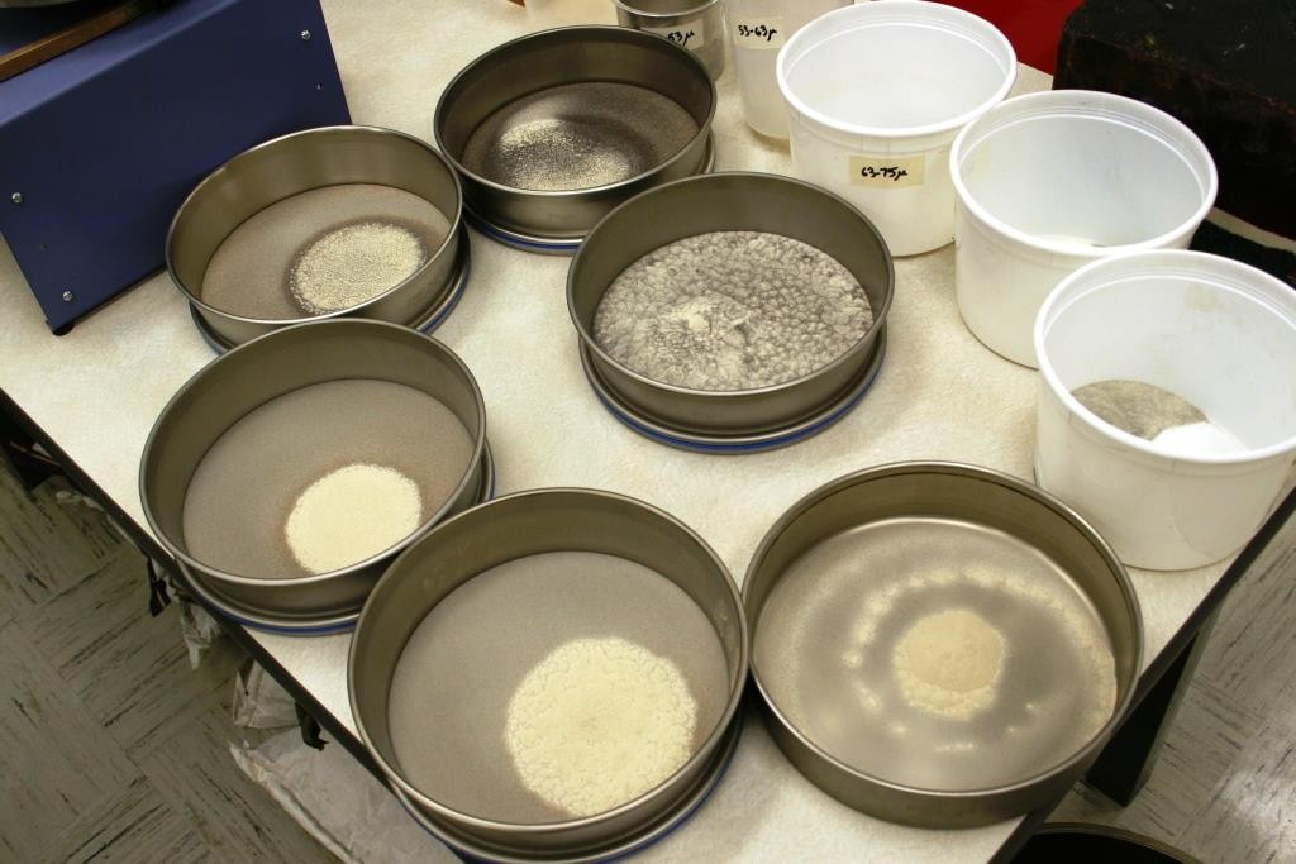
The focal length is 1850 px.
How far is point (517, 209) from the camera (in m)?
1.18
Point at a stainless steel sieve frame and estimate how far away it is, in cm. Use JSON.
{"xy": [976, 507], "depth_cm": 101.8}
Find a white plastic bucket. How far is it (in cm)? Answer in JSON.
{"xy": [1065, 200], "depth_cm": 112.7}
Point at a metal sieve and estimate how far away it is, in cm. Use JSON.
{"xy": [947, 580], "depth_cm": 100.3}
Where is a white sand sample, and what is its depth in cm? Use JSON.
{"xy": [732, 311], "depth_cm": 112.3}
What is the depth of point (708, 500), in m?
1.04
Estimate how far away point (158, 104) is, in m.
1.14
